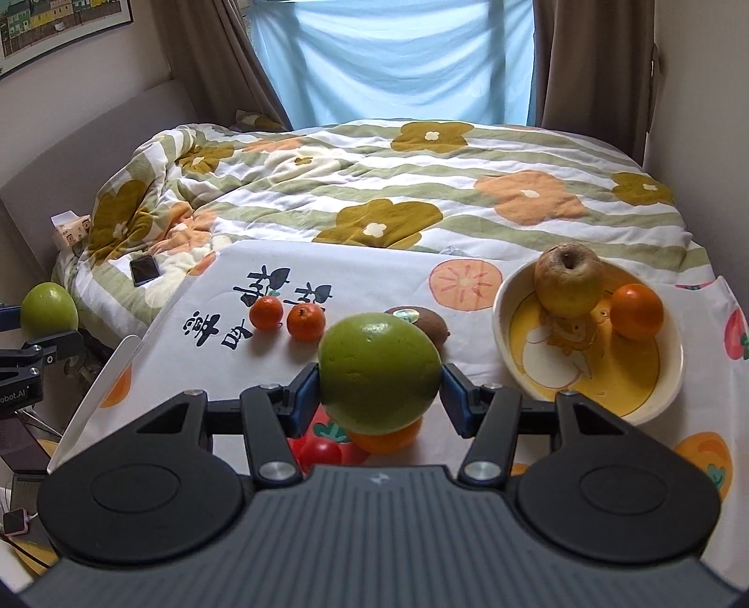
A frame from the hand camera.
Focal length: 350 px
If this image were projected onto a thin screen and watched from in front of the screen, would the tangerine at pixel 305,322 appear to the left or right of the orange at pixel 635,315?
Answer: left
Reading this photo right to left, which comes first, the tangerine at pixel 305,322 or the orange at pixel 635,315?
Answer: the orange
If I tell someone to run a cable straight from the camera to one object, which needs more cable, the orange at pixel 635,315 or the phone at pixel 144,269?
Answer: the phone
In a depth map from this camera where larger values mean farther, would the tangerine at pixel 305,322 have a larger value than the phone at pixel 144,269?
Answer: no
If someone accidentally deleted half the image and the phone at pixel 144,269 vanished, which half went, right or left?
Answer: left
